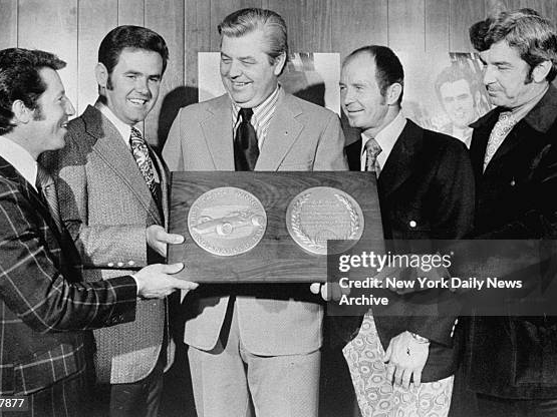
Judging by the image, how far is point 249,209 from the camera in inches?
63.2

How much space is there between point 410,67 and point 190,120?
626 millimetres

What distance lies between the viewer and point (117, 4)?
5.81ft

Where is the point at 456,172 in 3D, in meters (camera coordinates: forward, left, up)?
(1.72, -0.47, 0.09)

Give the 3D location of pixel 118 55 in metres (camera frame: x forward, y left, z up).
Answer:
(1.72, 0.43, 0.41)

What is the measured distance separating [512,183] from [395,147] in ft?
1.06

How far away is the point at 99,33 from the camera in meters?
1.76

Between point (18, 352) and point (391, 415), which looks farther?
point (391, 415)

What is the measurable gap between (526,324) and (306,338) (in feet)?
2.02

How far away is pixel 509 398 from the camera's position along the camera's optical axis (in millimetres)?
1761

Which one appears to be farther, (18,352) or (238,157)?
(238,157)

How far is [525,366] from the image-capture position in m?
1.75

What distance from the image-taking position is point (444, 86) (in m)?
1.80

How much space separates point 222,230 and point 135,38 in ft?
1.89

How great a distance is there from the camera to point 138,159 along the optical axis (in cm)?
167

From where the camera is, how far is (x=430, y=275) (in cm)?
173

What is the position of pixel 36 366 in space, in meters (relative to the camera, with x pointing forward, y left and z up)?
(1.39, 0.52, -0.34)

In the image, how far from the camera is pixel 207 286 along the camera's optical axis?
1673 mm

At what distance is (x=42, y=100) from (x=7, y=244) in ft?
1.20

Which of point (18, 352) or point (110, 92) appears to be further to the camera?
point (110, 92)

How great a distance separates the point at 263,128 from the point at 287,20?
323 mm
